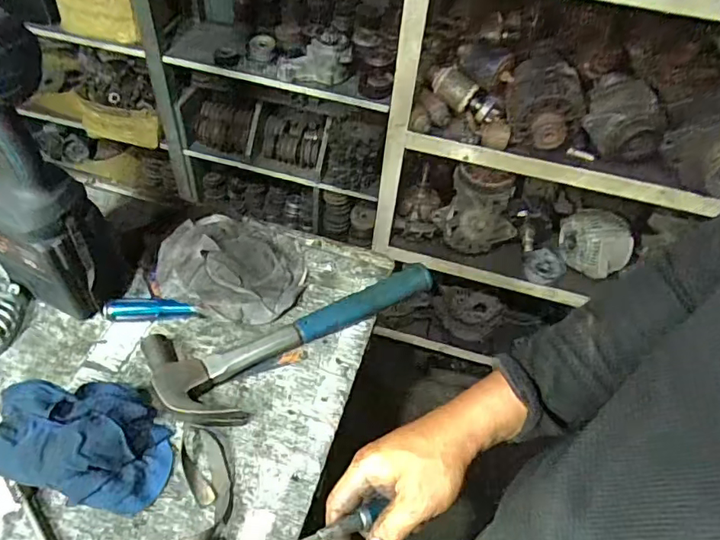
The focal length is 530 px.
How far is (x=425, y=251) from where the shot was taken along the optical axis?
1.259 m

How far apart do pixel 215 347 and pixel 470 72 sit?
739 mm

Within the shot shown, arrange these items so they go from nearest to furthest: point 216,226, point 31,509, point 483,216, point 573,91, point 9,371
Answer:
point 31,509
point 9,371
point 216,226
point 573,91
point 483,216

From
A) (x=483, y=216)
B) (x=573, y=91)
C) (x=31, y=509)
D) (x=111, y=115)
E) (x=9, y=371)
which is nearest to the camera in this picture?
(x=31, y=509)

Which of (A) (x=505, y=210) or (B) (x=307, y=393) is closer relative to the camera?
(B) (x=307, y=393)

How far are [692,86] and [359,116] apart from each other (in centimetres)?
69.4

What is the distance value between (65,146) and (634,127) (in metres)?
1.563

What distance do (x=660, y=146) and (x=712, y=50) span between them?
0.807 ft

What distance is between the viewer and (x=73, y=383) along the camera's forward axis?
1.738 feet

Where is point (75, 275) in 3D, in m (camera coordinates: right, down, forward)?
(-0.290, 0.006, 0.524)

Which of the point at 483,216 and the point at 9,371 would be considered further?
the point at 483,216

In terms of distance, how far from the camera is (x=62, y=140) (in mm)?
1611

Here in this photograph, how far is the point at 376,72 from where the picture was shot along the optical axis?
1.256 m

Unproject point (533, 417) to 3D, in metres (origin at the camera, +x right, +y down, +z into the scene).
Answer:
(0.139, 0.119, 0.428)

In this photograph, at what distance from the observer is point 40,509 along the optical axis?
0.450 metres

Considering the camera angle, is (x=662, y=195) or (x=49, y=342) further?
(x=662, y=195)

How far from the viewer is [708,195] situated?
962 mm

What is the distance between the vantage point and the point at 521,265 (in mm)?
1263

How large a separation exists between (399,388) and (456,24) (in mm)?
958

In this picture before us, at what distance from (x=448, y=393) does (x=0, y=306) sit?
1224mm

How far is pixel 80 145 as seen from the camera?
1.615 meters

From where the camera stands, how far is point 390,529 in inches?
15.87

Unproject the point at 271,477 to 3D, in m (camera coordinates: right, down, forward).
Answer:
(-0.084, 0.196, 0.489)
